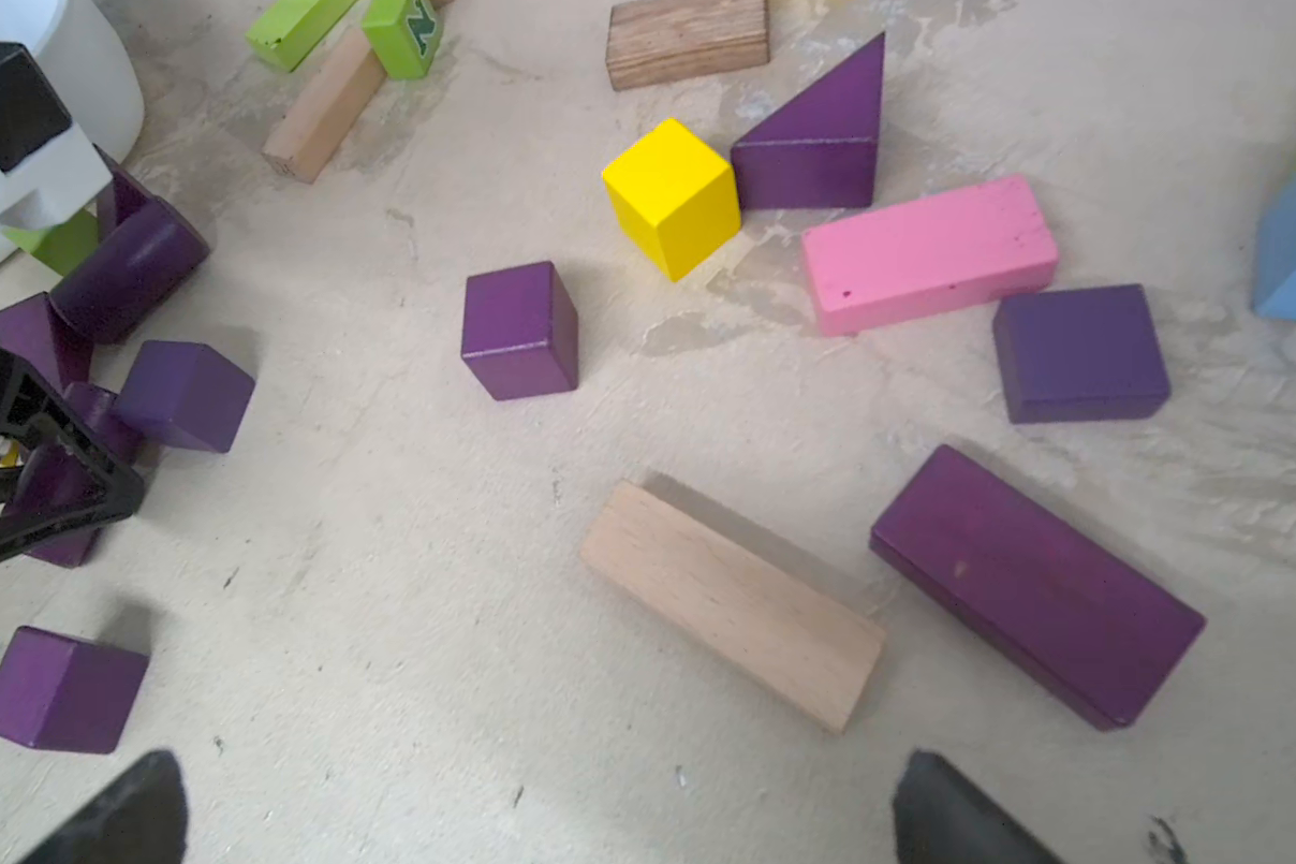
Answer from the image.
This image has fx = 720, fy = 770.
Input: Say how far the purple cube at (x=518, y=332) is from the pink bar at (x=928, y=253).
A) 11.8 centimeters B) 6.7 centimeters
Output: A
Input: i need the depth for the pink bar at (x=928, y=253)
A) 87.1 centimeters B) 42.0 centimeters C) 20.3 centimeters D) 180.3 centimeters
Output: C
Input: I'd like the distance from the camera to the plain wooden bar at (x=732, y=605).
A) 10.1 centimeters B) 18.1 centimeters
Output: B
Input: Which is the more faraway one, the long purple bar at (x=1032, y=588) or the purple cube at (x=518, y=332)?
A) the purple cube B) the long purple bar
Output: A
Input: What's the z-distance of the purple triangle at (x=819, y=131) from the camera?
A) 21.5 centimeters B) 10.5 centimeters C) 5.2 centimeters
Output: A
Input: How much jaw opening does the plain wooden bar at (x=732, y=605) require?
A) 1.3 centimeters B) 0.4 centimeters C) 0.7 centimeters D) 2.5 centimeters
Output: D
